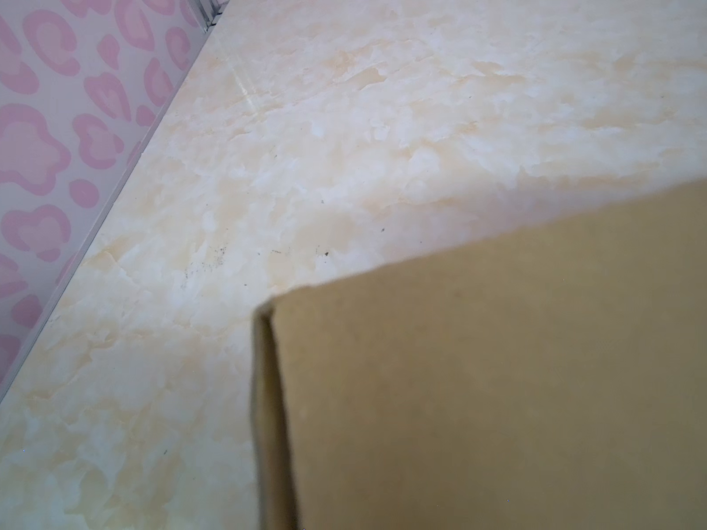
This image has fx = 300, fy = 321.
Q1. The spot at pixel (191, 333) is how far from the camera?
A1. Looks like 0.23 metres.

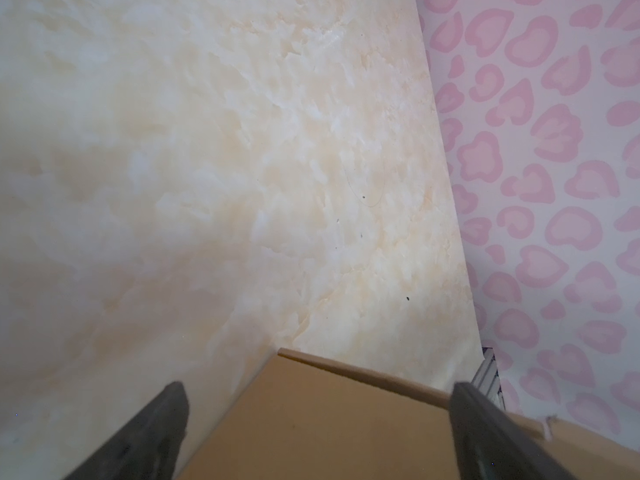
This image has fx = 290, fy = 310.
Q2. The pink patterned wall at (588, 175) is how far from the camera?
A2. Looks like 0.47 metres.

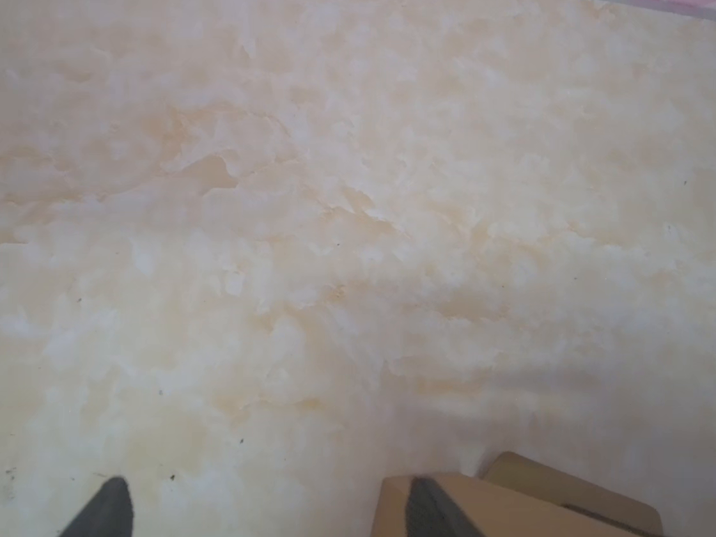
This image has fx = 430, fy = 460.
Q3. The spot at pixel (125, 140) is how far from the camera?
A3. Looks like 0.29 metres.

